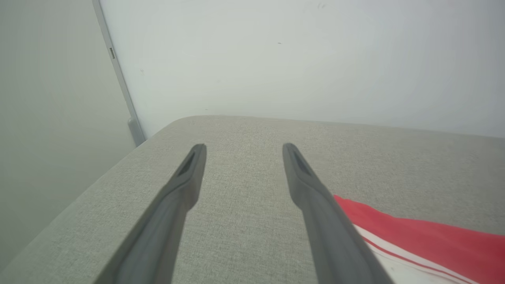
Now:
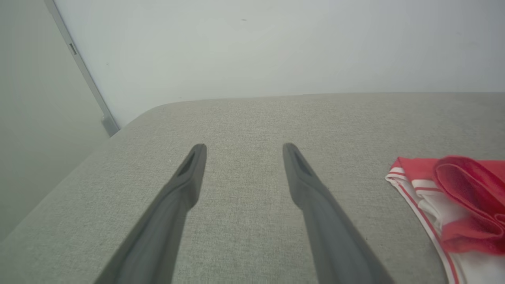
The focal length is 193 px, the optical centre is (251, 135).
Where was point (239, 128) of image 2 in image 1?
[270, 153]
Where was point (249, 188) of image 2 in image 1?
[284, 220]
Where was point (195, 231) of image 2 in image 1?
[231, 260]
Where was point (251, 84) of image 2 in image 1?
[277, 104]
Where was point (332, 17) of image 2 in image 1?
[367, 48]
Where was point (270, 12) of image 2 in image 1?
[305, 38]
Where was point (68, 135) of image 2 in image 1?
[96, 134]
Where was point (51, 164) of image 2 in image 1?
[76, 160]
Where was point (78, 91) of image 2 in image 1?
[111, 93]
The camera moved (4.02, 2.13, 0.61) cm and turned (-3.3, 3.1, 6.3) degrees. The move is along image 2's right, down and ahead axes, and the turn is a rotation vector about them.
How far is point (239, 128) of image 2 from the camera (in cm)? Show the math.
Same point in image 1: (270, 153)
Lens distortion: small
Corrected for the turn = (270, 153) rotated by (3.3, -3.1, -6.3) degrees = (261, 140)
Shift in x = 261 - 239 = 22 px
Pixels from centre = 261 - 251 = 10 px
Depth = (focal length * move right - pixels from centre * move ahead) / shift = (193 * 4.02 - 10 * 0.61) / 22 = (775.86 - 6.1) / 22 = 769.76 / 22 = 35.0 cm
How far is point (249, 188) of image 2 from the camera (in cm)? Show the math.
Same point in image 1: (284, 220)
Lens distortion: small
Corrected for the turn = (284, 220) rotated by (3.3, -3.1, -6.3) degrees = (281, 203)
Shift in x = 281 - 249 = 32 px
Pixels from centre = 281 - 251 = 30 px
Depth = (focal length * move right - pixels from centre * move ahead) / shift = (193 * 4.02 - 30 * 0.61) / 32 = (775.86 - 18.3) / 32 = 757.56 / 32 = 23.7 cm
